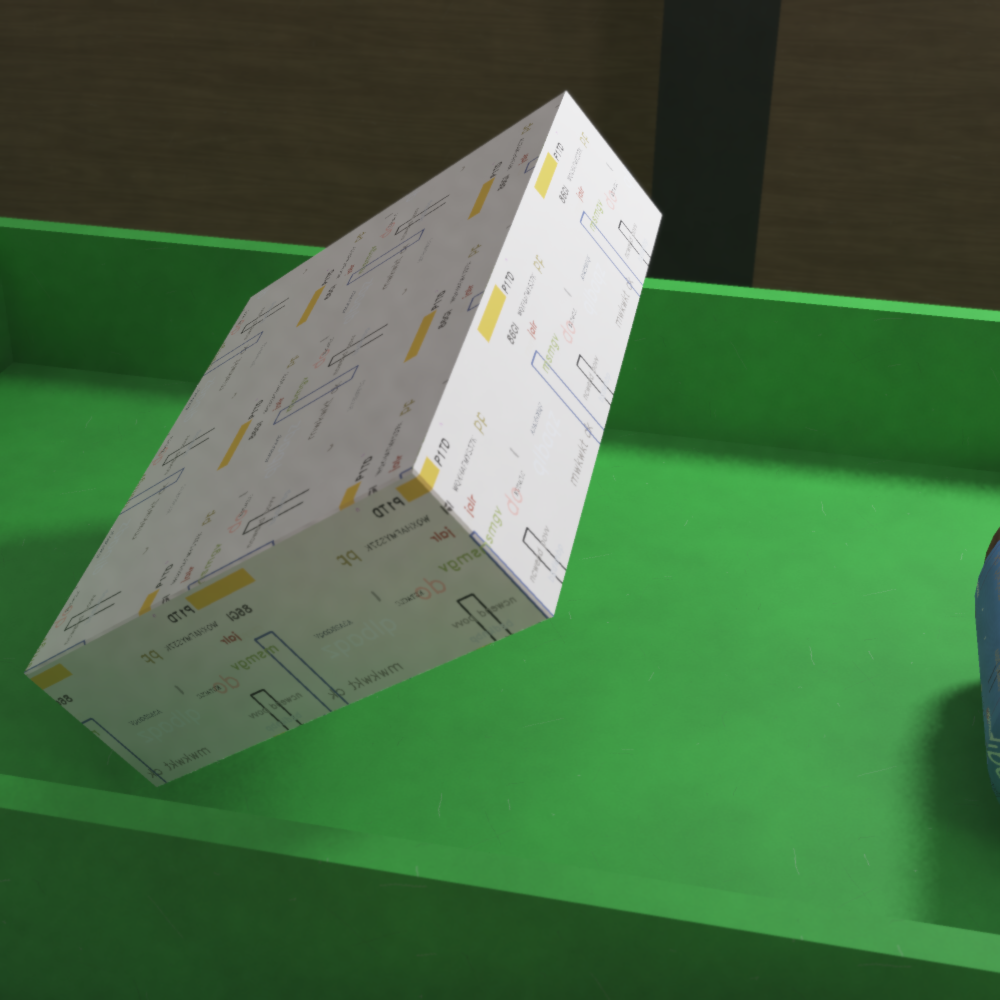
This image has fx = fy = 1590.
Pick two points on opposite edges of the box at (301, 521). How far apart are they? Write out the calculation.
True span ≈ 22.5 cm
Opposite edges: (45, 690), (637, 302)
Span in pixels = sqrt((637 - 45)^2 + (690 - 302)^2) = 708 px
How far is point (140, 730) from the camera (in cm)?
48.5
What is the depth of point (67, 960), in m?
0.420
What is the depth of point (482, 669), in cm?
57.6
